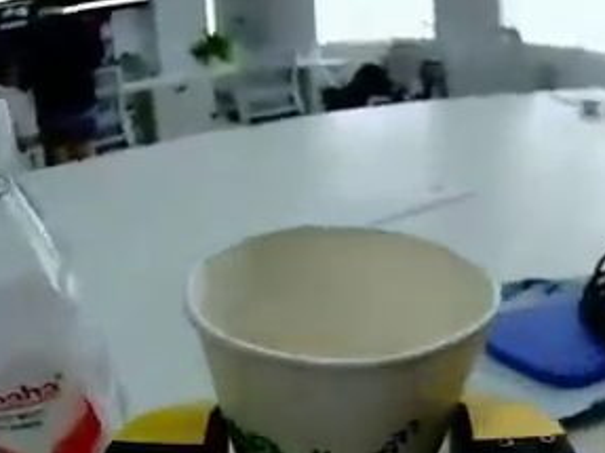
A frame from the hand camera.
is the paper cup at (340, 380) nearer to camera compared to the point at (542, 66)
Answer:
yes
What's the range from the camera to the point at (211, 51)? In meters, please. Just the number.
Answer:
3.309
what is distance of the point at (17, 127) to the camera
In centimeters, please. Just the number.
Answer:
203.4
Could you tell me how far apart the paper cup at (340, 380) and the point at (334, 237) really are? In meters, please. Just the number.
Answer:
0.058
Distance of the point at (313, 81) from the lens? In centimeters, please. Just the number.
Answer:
302.9
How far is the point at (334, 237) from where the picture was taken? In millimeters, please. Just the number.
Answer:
126
